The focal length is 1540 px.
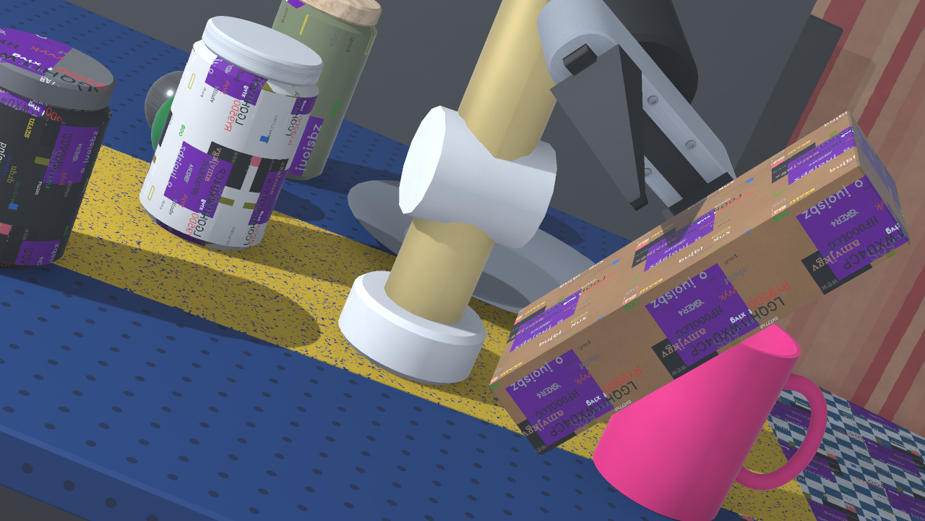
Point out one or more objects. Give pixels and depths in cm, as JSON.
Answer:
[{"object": "jar", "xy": [231, 134], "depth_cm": 97.5}]

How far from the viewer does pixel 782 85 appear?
361.4 centimetres

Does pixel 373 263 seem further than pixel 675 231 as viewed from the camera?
Yes

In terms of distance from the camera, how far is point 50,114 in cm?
82.3

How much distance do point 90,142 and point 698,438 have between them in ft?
1.255

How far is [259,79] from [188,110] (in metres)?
0.052

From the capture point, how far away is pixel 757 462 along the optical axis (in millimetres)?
1050

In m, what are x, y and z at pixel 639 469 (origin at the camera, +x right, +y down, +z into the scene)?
(0.104, 0.123, 0.906)

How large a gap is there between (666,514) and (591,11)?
0.344 m

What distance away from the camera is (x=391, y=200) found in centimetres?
122.2

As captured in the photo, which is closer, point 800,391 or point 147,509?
point 147,509

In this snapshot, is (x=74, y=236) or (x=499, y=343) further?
(x=499, y=343)

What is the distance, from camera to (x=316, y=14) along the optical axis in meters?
1.162

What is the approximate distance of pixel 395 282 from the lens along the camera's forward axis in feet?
3.116

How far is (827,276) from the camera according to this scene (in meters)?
0.593

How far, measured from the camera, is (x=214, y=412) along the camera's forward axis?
803 mm

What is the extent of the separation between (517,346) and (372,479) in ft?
0.585

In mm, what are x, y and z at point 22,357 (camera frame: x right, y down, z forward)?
(-221, 48, 774)
